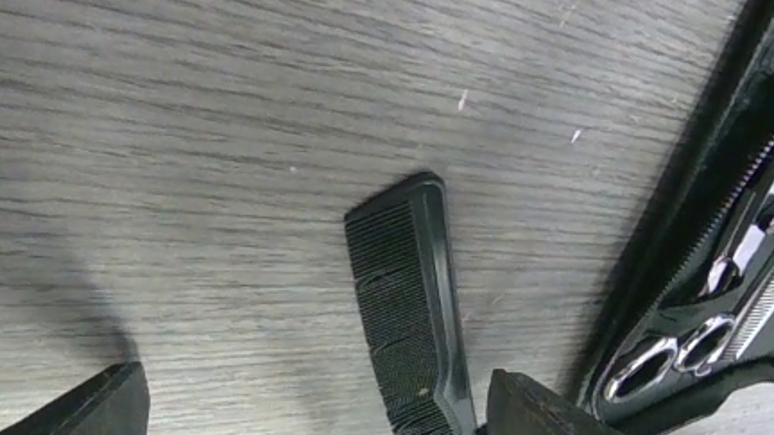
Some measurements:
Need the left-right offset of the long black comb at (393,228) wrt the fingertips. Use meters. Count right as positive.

0.016

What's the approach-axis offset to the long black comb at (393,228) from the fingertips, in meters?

0.025

